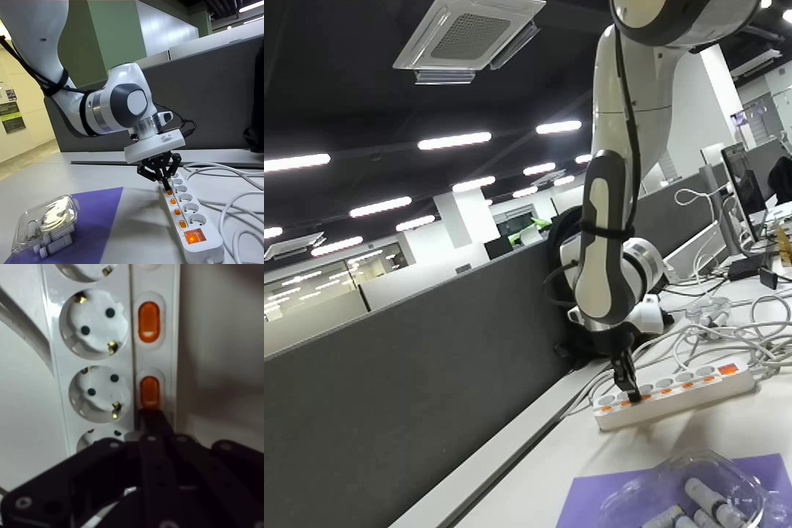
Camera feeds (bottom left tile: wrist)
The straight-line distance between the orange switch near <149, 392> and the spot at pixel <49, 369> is 8.5 cm.
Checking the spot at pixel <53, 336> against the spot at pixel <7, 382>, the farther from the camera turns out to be the spot at pixel <7, 382>.
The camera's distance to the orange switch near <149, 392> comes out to 16.7 cm.
